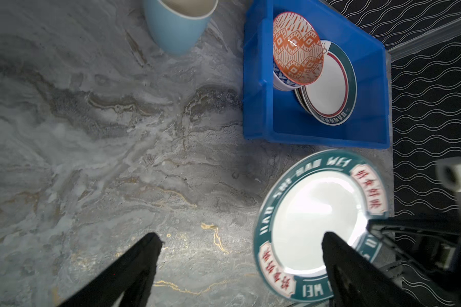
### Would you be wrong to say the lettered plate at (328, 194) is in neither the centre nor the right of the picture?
yes

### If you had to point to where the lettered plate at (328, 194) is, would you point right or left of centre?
right

